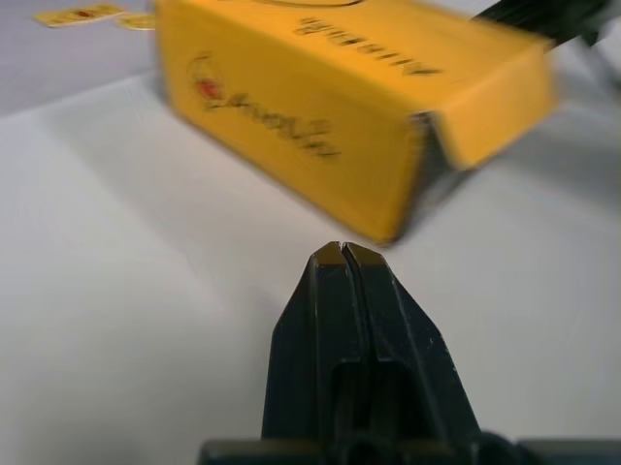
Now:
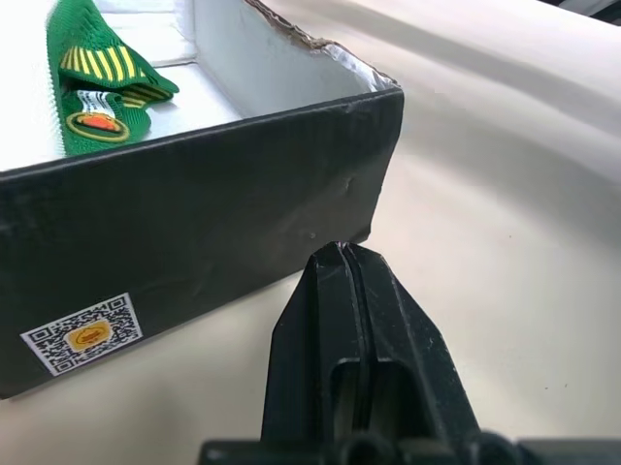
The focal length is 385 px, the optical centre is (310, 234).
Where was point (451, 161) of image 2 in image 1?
[536, 166]
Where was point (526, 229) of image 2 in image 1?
[611, 225]
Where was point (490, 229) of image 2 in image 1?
[578, 224]
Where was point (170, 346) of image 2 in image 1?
hidden
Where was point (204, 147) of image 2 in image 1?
moved
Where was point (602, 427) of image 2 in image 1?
out of view
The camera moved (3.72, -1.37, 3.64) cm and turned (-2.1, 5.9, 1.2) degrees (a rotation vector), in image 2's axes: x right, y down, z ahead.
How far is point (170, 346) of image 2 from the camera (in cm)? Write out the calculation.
Same point in image 1: hidden, so can't triangulate
Estimated depth: about 12.1 cm
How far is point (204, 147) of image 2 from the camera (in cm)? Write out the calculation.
Same point in image 1: it moved, so can't triangulate
Estimated depth: about 8.8 cm
